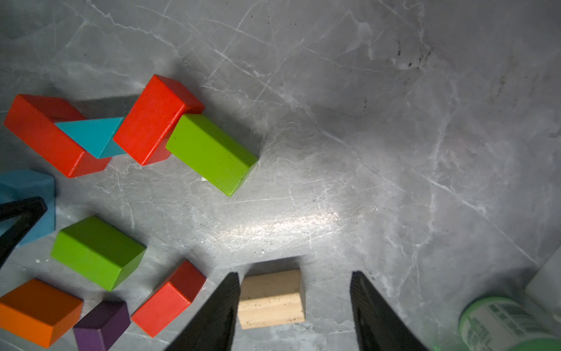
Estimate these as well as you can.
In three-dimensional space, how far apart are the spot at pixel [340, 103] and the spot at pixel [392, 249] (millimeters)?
135

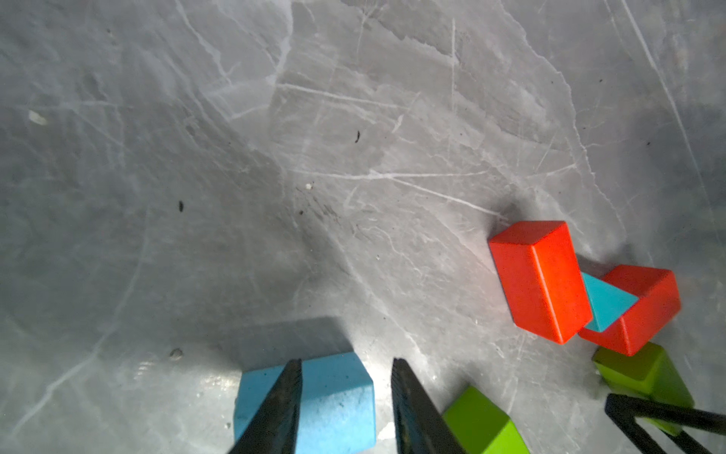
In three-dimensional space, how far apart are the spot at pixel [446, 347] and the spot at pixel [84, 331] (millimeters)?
177

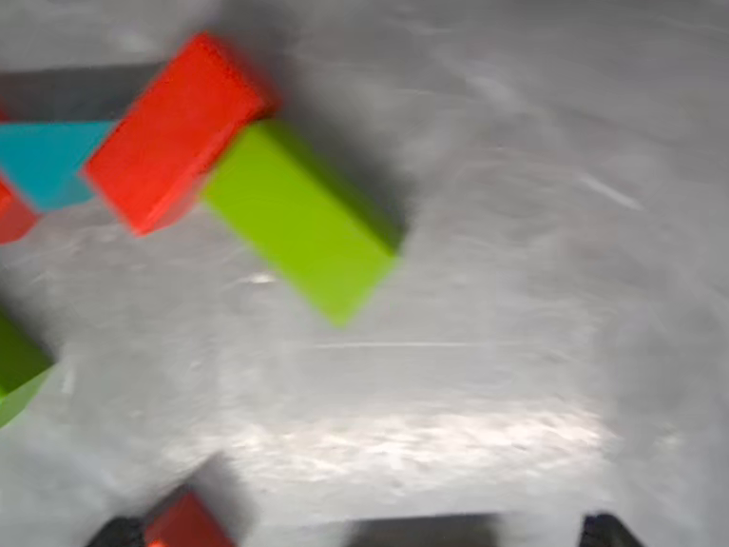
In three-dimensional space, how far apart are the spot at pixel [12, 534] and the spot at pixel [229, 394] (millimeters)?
117

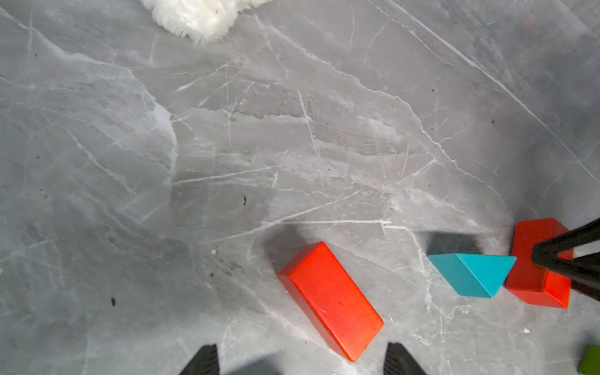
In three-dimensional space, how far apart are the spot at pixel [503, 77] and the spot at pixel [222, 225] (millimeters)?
312

